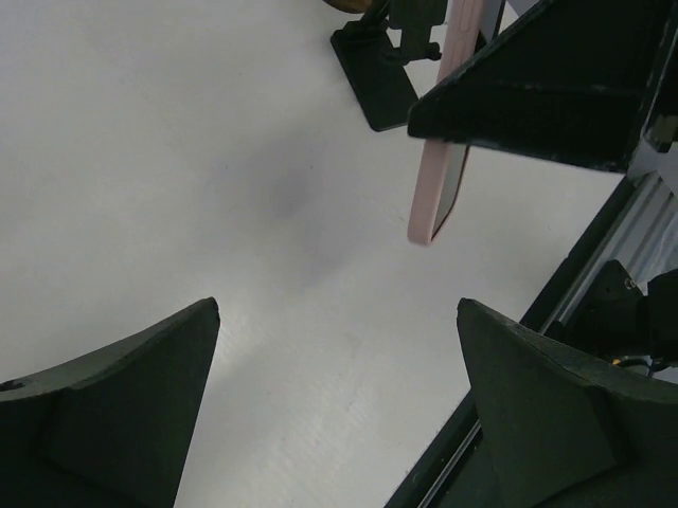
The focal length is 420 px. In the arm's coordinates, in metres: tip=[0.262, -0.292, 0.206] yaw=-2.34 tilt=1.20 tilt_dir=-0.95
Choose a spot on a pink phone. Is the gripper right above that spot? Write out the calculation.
Pink phone: at (443, 159)
Where the gripper would land: (234, 346)
Gap right in the picture ≈ 0.045 m
Gap up in the picture ≈ 0.066 m
Picture right, in the arm's axes = (cos(yaw), sin(yaw)) = (cos(-2.34), sin(-2.34)) = (-0.696, -0.718)
Picture up, in the arm's axes = (-sin(yaw), cos(yaw)) = (0.718, -0.696)
Move = gap right * picture right + gap up * picture up = 0.045 * (-0.696, -0.718) + 0.066 * (0.718, -0.696) = (0.016, -0.078) m
New position = tip + move = (0.262, -0.292) + (0.016, -0.078) = (0.278, -0.370) m
Length of the move = sqrt(0.016^2 + (-0.078)^2) = 0.080 m
Lined up (within 0.02 m)? 0.080 >= 0.02, so no
